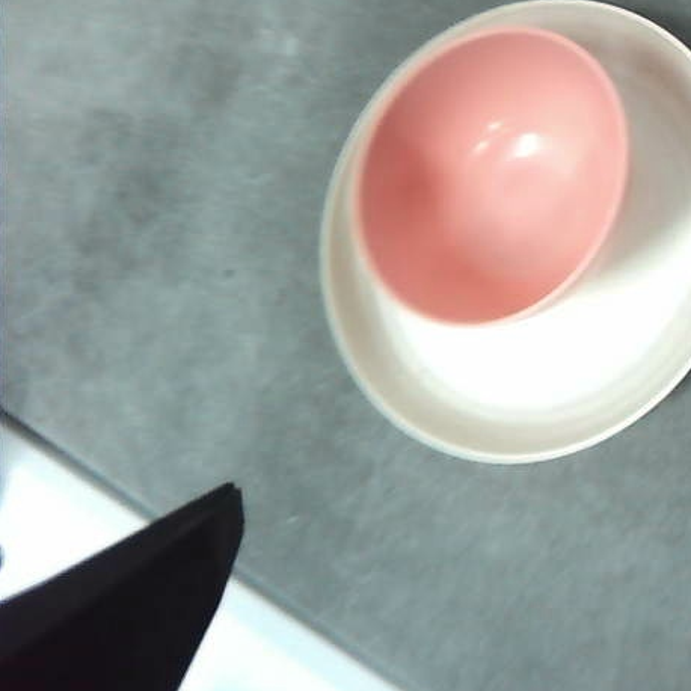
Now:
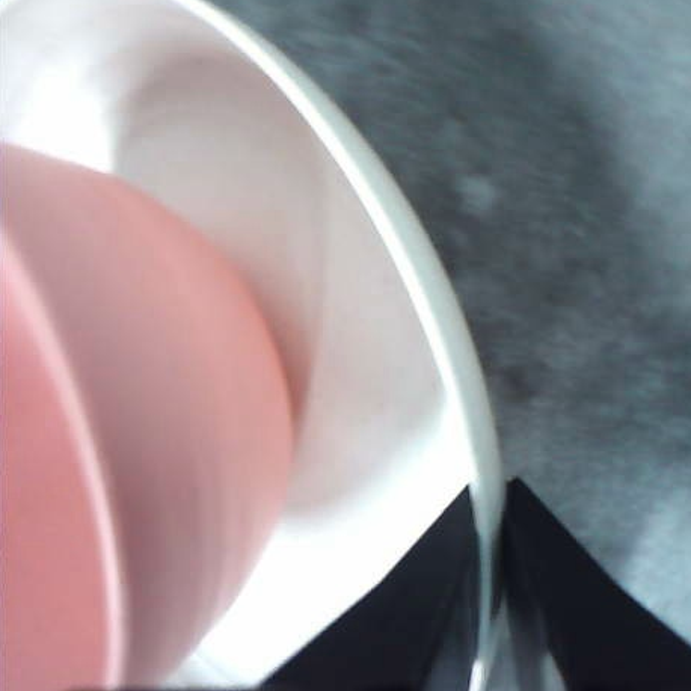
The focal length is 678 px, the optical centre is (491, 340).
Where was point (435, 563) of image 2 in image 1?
on the gripper
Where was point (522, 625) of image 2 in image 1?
on the gripper
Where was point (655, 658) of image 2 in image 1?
on the gripper
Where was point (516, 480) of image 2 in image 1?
on the gripper
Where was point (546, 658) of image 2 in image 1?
on the gripper
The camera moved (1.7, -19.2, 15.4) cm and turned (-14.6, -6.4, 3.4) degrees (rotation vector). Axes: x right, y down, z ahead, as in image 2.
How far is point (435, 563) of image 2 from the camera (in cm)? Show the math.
Match in image 1: it moves with the camera, so can't triangulate
Estimated depth ~ 9.1 cm
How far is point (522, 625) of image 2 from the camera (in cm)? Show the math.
Match in image 1: it moves with the camera, so can't triangulate
Estimated depth ~ 10.0 cm
